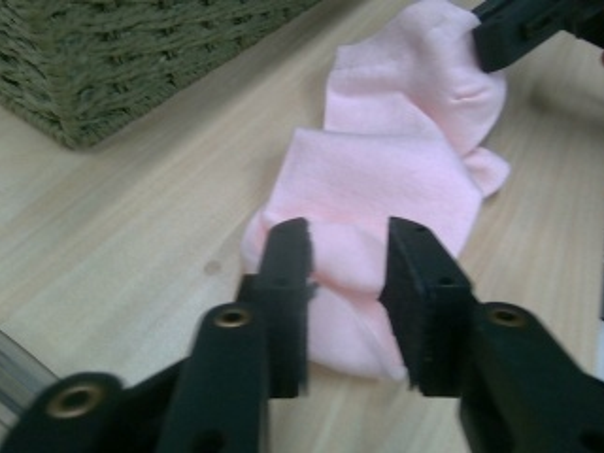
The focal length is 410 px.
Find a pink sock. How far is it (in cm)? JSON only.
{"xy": [380, 161], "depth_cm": 16.3}
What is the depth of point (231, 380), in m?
0.057
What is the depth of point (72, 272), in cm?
14.2
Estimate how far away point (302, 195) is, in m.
0.166
